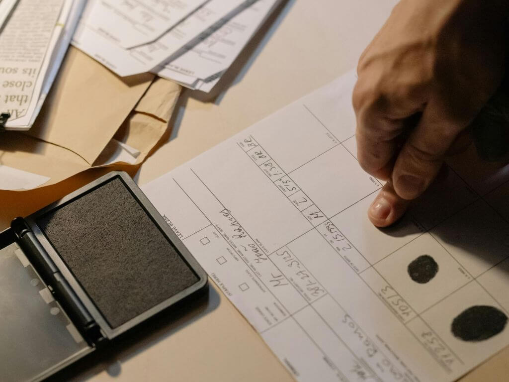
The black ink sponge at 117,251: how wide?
5.3 centimeters
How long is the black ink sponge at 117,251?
7.6 centimeters
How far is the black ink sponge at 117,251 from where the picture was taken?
42.4 centimeters
